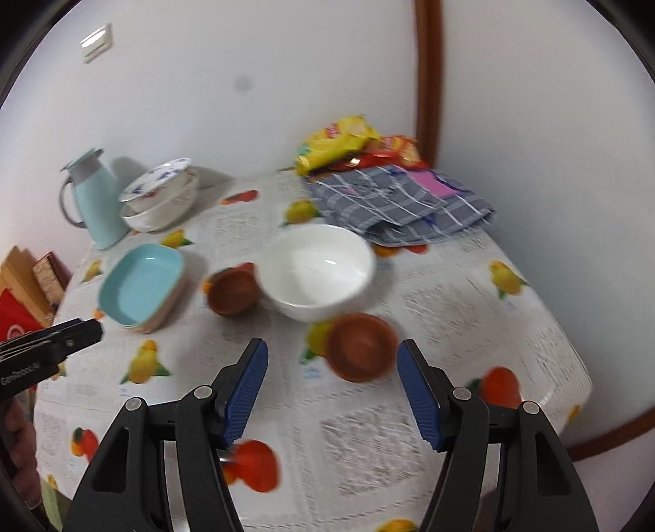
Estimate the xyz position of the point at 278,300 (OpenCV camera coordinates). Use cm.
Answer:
(-4.9, 1.9, 22.5)

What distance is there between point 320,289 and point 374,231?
0.111 m

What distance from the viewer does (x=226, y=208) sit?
18.00 inches

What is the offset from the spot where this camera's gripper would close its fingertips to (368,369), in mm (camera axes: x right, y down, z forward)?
(31, 45, 88)

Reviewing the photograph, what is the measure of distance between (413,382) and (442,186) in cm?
40.4

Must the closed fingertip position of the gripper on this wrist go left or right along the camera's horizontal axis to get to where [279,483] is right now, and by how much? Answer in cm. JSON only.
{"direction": "left", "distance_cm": 4.7}

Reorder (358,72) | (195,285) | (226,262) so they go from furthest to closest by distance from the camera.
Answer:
(358,72)
(226,262)
(195,285)

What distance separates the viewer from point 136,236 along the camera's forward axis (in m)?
0.437

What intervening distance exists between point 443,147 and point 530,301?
497mm

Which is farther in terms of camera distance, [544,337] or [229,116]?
[229,116]

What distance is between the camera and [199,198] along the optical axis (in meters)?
0.511

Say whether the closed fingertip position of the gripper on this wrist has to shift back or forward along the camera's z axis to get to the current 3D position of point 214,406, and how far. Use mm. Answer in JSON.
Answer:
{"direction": "back", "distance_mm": 62}

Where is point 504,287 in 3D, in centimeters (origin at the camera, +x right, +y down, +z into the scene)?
(22.6, 1.1, 27.8)

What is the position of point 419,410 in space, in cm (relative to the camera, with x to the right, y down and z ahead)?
(3.1, 4.7, 7.9)

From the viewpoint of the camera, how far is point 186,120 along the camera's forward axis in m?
0.429

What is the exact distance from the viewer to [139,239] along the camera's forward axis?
0.426 meters

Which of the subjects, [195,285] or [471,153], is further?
[471,153]

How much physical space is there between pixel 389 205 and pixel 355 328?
8.51 inches

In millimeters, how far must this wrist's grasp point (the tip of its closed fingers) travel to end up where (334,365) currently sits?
91

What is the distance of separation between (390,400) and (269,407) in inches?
4.46

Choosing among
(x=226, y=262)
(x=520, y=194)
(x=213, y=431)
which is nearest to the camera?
(x=213, y=431)

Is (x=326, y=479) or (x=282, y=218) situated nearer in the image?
(x=326, y=479)

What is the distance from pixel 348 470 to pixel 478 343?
0.601 ft

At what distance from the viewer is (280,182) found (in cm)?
51.8

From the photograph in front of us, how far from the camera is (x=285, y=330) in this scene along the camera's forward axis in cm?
27.2

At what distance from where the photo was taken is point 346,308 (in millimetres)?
238

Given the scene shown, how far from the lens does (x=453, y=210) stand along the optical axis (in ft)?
1.186
